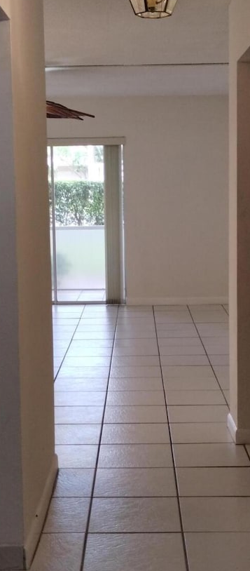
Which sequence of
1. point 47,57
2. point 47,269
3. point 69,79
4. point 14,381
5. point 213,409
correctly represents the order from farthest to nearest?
point 69,79
point 47,57
point 213,409
point 47,269
point 14,381

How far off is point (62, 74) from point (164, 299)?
3.28 meters

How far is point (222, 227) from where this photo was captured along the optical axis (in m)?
9.31

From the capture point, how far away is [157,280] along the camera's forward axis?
943 cm

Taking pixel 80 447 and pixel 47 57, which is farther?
pixel 47 57

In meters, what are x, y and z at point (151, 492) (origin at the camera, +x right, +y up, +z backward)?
(0.13, -0.97, -3.68)

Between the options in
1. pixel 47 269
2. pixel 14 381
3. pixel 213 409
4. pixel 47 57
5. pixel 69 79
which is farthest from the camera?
pixel 69 79

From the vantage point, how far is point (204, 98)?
9.04 m

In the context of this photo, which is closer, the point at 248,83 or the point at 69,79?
the point at 248,83

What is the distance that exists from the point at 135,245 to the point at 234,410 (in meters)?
5.07

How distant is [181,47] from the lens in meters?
5.76

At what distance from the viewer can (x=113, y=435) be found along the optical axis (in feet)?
14.8

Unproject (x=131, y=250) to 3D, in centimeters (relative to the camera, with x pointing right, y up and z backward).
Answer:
(8, 41, -938)

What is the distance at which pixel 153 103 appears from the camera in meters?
9.10

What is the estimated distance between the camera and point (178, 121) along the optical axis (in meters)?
9.14

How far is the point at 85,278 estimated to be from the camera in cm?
992

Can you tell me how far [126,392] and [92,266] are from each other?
4507mm

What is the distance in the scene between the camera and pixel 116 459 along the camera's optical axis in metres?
4.13

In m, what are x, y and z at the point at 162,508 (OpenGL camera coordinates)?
(0.17, -1.00, -3.49)

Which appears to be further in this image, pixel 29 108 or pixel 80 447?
pixel 80 447

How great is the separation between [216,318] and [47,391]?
15.9 ft

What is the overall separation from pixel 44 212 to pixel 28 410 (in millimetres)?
1035

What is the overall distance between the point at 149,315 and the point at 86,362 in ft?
7.76
